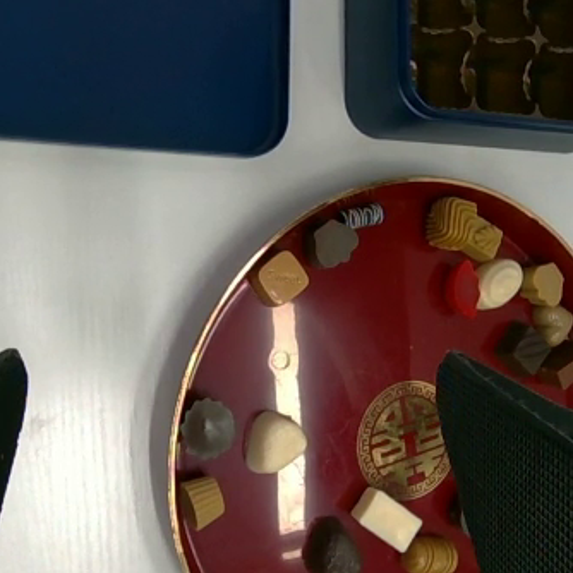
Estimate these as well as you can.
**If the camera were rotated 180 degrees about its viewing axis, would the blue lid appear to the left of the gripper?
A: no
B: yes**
A

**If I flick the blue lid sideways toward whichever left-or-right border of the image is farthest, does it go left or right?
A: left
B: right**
B

